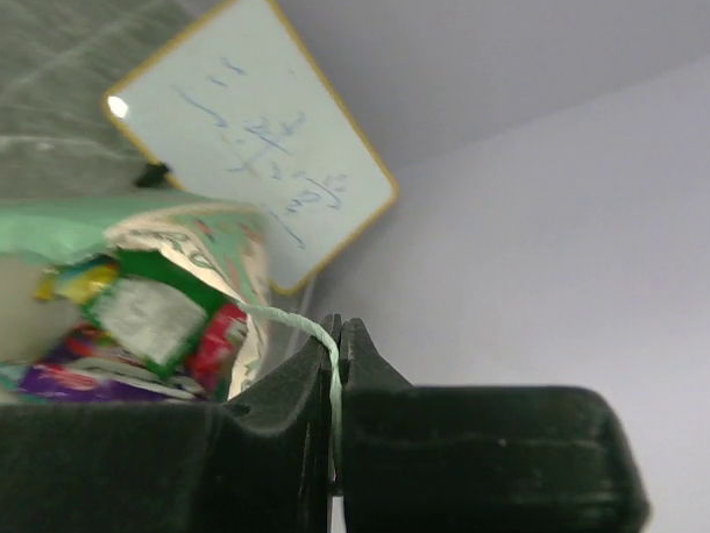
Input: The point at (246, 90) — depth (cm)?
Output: Depth: 50.6 centimetres.
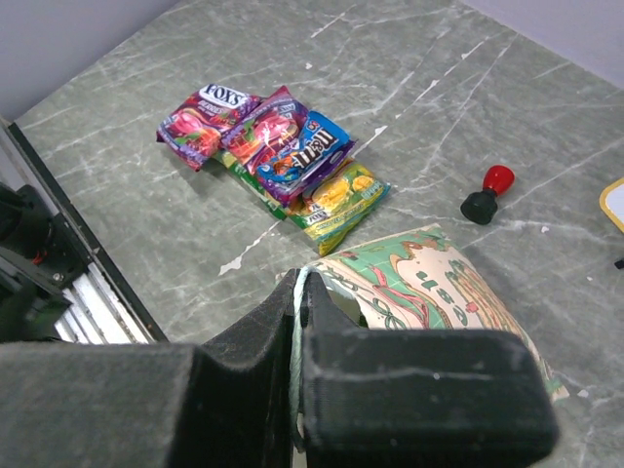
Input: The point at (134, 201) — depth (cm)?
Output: Depth: 58.5 centimetres.
